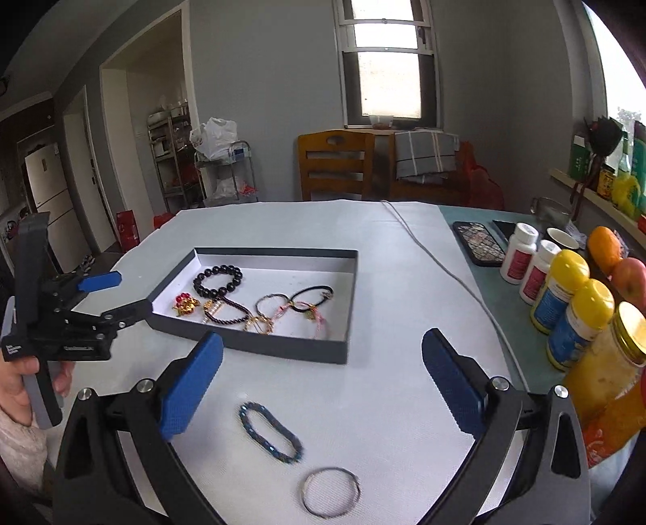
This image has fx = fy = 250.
**Question:** So is point <198, 370> further from the camera than 60 millimeters, would you say? (yes/no)
**Answer:** yes

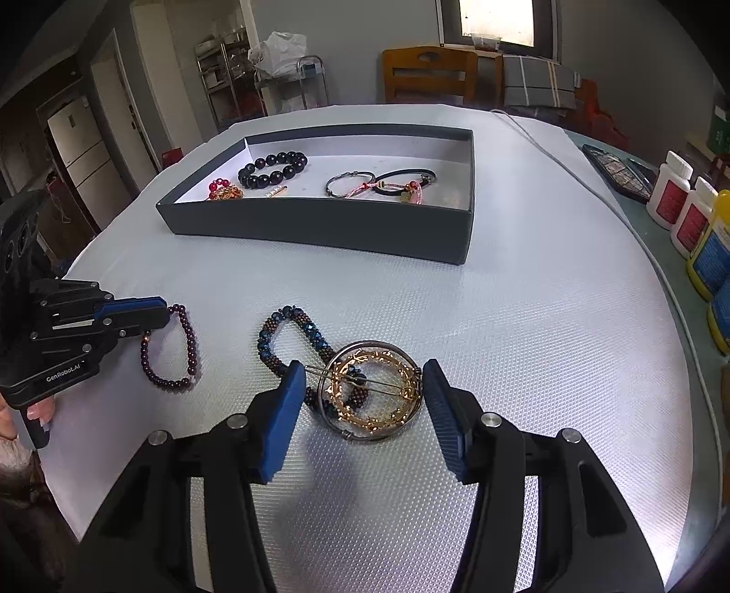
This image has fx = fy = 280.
**Question:** So is point <324, 388> further from the camera than 60 millimeters, would you say? (yes/no)
**Answer:** yes

